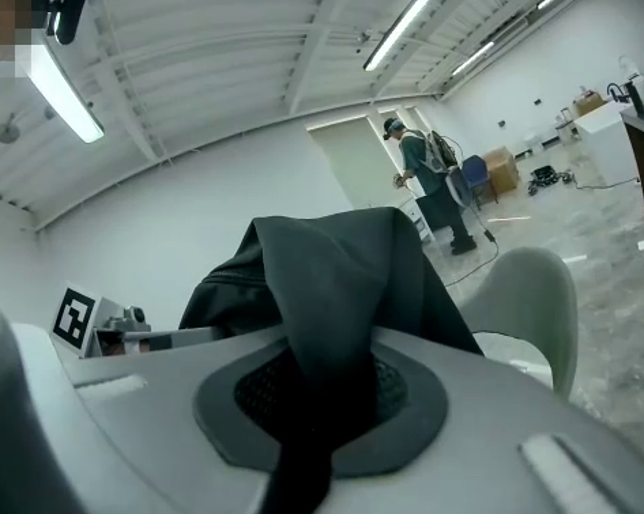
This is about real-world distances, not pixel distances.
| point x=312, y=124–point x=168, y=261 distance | 2.79 m |
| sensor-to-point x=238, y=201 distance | 2.38 m |
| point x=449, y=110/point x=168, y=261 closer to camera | point x=168, y=261 |
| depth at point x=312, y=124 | 2.81 m |
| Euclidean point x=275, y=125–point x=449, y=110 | 4.31 m |
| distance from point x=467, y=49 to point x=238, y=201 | 5.14 m |
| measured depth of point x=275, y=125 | 2.59 m |
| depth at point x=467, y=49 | 2.24 m |
